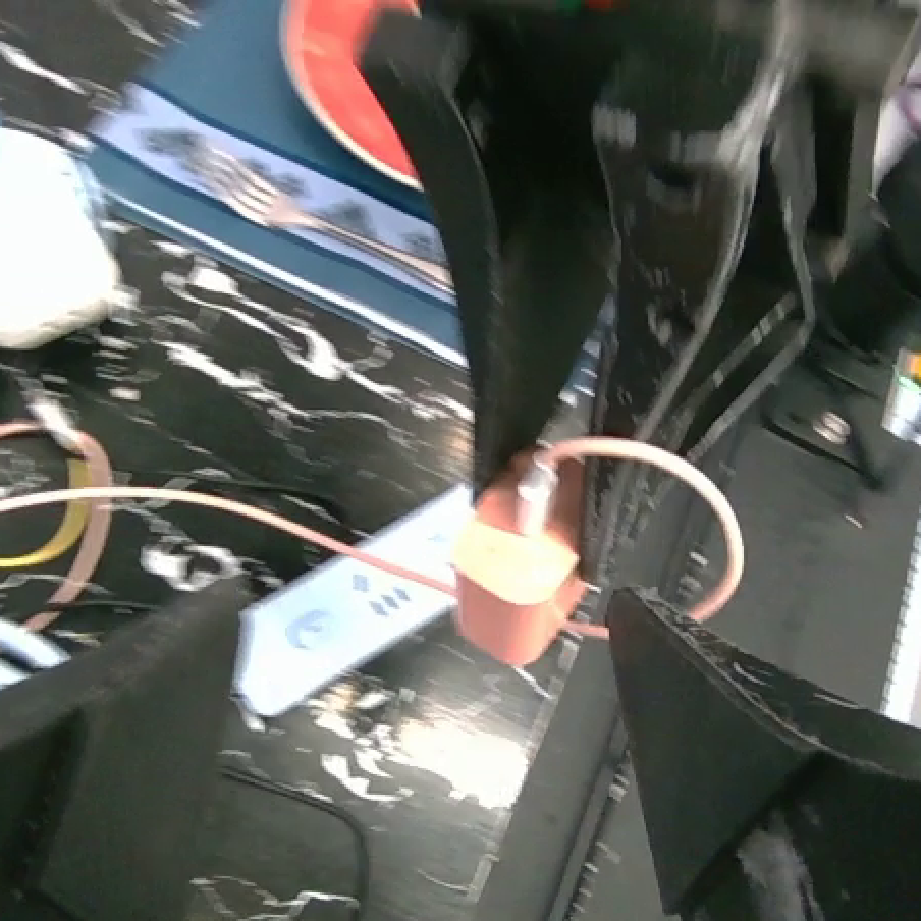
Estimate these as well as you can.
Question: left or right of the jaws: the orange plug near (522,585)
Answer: right

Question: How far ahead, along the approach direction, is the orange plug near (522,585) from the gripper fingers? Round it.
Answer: 2 centimeters

